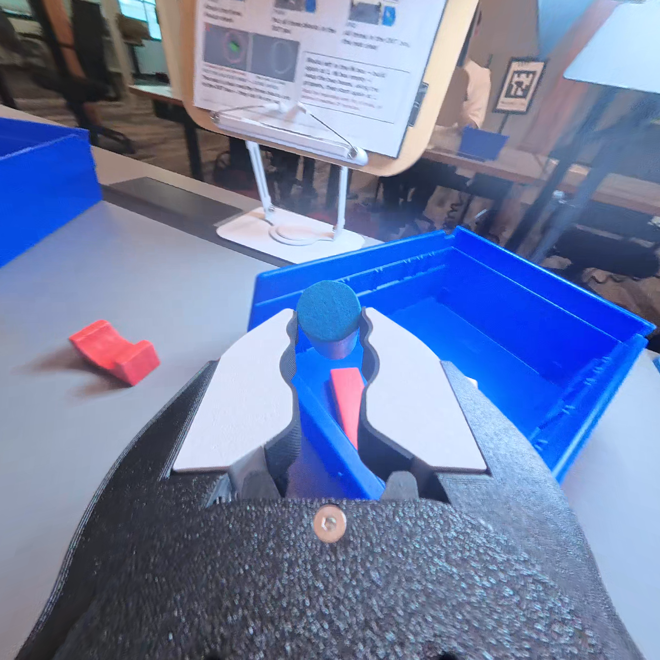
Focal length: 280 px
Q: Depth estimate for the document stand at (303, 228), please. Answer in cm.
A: 49.9 cm
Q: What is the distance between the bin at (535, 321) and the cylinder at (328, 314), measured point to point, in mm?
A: 300 mm
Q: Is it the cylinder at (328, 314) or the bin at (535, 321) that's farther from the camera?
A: the bin
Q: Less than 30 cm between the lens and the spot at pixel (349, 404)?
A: yes
